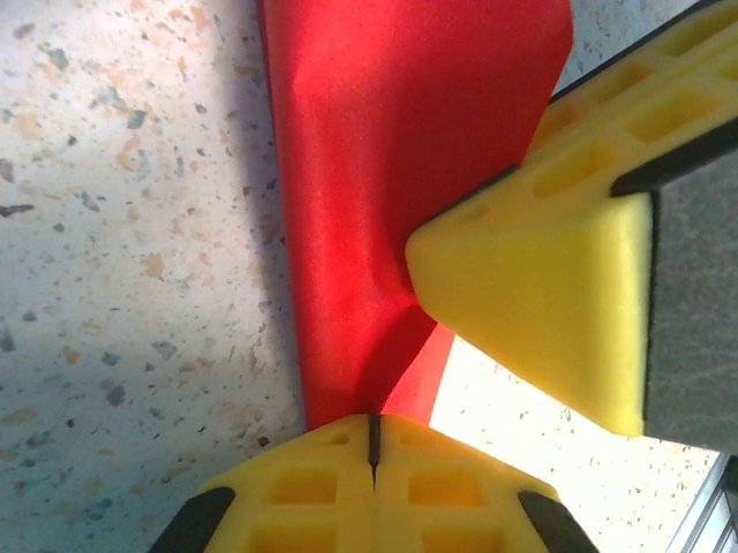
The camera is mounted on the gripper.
1. depth of point column 536, row 430
(1) 128 mm
(2) 84 mm
(1) 128 mm
2. i need the depth for point column 491, row 58
(1) 65 mm
(2) 41 mm
(1) 65 mm
3. point column 183, row 171 further than 100 mm from cam
(1) No
(2) Yes
(1) No
